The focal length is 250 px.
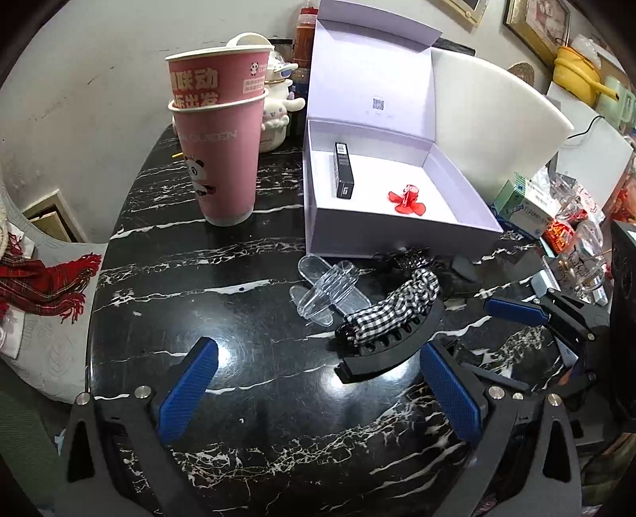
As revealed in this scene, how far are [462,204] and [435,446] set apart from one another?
30.2 cm

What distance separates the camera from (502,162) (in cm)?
29.5

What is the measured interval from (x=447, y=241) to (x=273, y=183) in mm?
223

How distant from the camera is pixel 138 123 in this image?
1.298 ft

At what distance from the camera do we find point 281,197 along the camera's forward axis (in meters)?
0.28

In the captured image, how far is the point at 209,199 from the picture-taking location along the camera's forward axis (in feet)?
0.69

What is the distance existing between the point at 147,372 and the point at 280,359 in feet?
0.36

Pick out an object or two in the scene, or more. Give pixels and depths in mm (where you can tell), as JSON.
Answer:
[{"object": "checkered fabric band", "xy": [393, 306]}, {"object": "black tube", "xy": [343, 175], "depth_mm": 281}, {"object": "open lilac box", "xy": [397, 238], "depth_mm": 224}, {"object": "clear hair clip", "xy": [326, 288]}, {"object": "white curved board", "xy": [496, 119], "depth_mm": 253}, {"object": "red clip", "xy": [407, 198], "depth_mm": 287}]

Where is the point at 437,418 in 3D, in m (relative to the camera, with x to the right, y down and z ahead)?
(0.097, 0.121, 0.154)

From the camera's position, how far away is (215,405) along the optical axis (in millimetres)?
143

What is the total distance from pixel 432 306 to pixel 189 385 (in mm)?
195

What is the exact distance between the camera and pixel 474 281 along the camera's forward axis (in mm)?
204

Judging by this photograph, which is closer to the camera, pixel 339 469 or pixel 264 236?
pixel 339 469

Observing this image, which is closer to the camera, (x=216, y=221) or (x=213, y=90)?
(x=213, y=90)

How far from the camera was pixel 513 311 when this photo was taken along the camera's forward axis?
0.479 feet

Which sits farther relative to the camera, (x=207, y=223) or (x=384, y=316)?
(x=207, y=223)

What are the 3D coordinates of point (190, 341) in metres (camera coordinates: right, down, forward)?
(-0.100, 0.057, 0.169)

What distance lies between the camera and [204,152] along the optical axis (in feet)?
0.54
